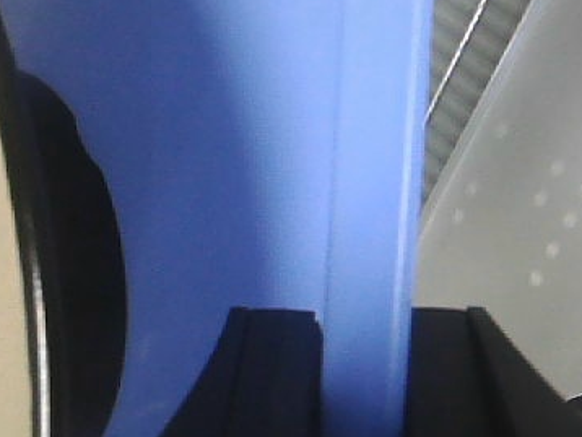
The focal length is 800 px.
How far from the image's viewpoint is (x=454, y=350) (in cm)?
10.5

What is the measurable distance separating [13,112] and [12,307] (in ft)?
0.22

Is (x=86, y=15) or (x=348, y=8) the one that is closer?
(x=348, y=8)

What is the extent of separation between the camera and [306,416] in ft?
0.30

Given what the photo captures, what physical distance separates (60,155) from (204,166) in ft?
0.17

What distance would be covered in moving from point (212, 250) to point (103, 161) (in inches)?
1.89

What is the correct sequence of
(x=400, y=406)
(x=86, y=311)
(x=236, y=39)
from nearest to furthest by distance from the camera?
(x=400, y=406)
(x=236, y=39)
(x=86, y=311)

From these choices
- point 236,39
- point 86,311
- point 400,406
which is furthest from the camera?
point 86,311

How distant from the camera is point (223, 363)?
0.10 meters

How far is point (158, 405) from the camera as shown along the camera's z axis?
21.4 cm

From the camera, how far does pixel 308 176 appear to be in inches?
7.08

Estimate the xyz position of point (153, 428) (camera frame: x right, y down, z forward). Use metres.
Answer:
(-0.035, 0.054, 0.216)

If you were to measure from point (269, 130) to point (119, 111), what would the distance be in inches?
2.27

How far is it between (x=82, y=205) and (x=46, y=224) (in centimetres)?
11.3

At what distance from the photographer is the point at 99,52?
8.66 inches

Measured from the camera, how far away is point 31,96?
0.23 meters

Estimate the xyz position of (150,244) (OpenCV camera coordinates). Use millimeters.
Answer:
(-38, 7, 222)

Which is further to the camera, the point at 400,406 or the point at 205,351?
the point at 205,351

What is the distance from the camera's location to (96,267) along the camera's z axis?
0.752 feet

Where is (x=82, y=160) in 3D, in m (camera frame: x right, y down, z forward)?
(-0.059, -0.017, 0.234)

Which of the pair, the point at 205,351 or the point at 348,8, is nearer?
the point at 348,8

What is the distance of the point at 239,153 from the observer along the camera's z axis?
0.637 feet
